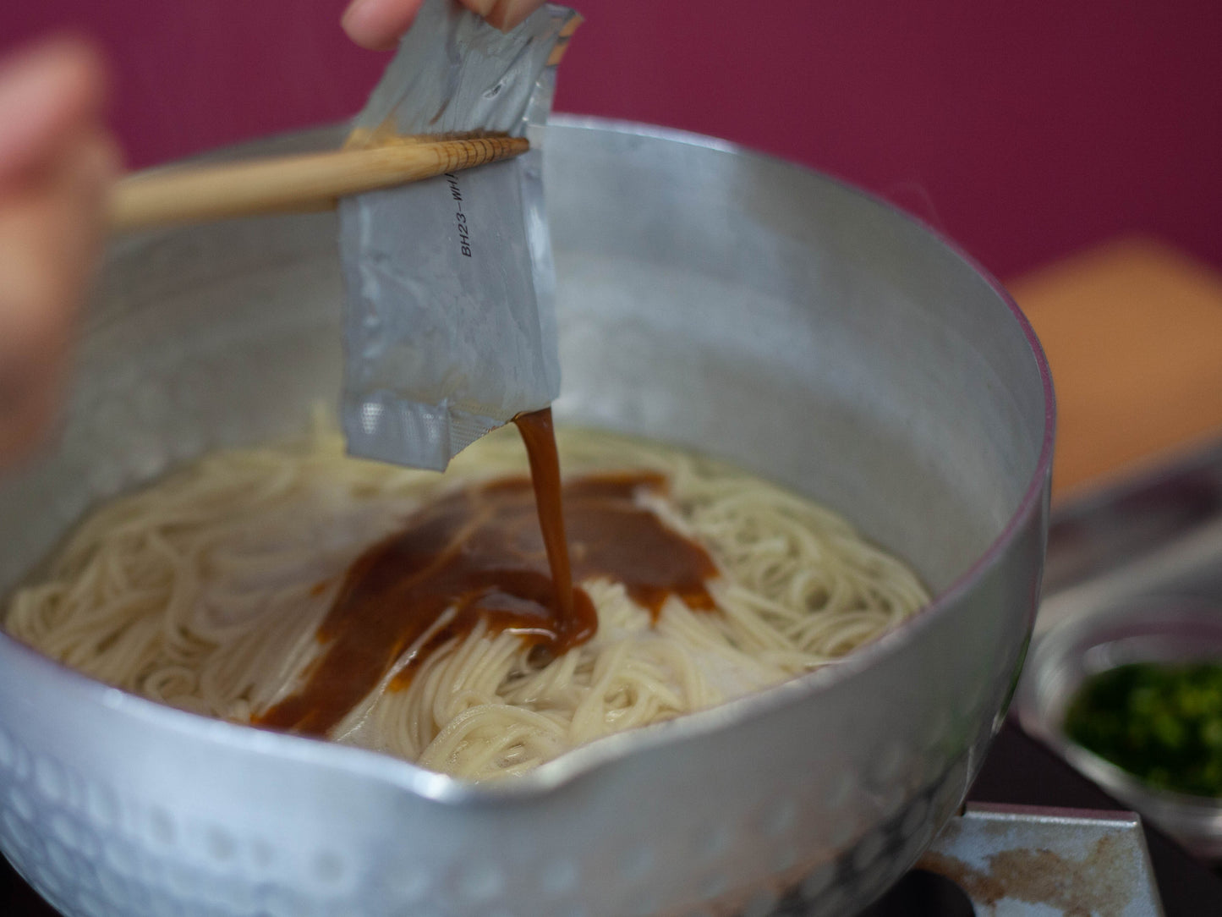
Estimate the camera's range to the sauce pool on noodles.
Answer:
~15.7 inches
